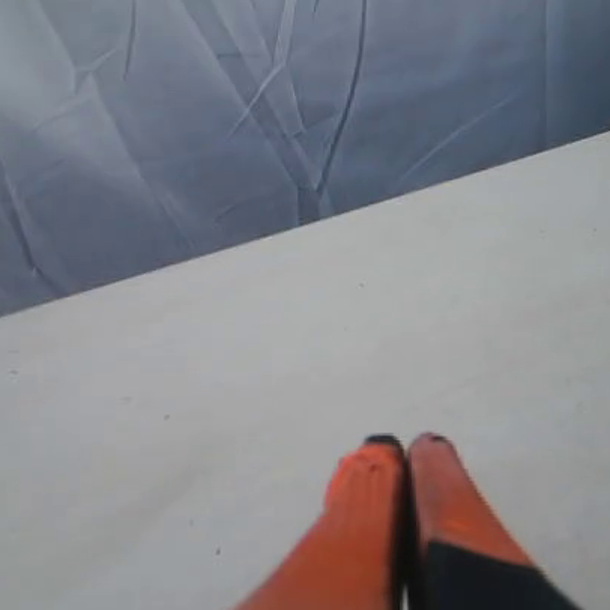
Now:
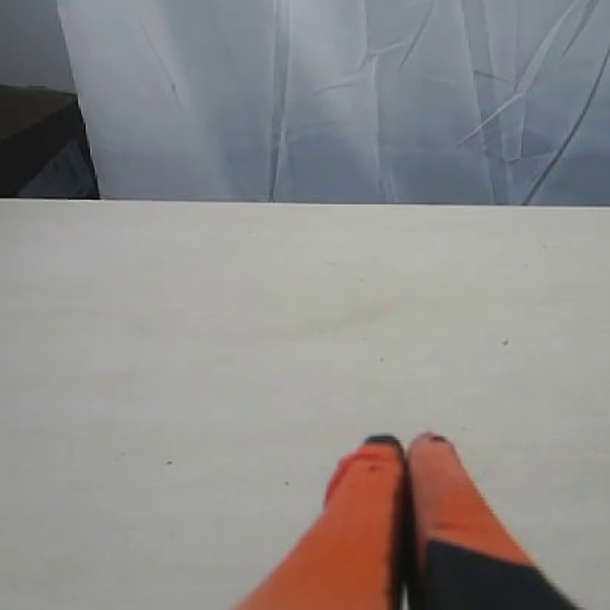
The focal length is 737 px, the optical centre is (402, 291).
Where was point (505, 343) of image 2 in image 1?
hidden
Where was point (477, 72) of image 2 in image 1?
[221, 56]
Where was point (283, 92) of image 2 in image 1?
out of view
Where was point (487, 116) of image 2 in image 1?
[251, 97]
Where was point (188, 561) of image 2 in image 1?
out of view
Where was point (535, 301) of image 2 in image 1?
[364, 383]
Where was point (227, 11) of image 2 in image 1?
out of view
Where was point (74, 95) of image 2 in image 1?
out of view
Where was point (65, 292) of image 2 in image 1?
out of view
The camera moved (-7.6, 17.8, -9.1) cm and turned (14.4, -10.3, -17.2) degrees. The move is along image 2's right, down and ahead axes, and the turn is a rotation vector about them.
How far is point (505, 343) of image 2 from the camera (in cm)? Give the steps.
Match in image 1: hidden, so can't triangulate
Depth by eye ≈ 50.8 cm
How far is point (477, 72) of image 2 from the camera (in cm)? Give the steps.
Match in image 1: (221, 56)
Lens distortion: small
Without the rotation = (221, 56) rotated by (-14.4, 10.3, 17.2) degrees = (406, 229)
Parallax in y = 229 - 72 = 157 px
Pixels from centre = 229 - 291 = -62 px
Depth = (focal length * move down - pixels from centre * move ahead) / parallax = (737 * 17.8 - (-62) * (-9.1)) / 157 = (13118.6 - 564.2) / 157 = 12554.4 / 157 = 80.0 cm
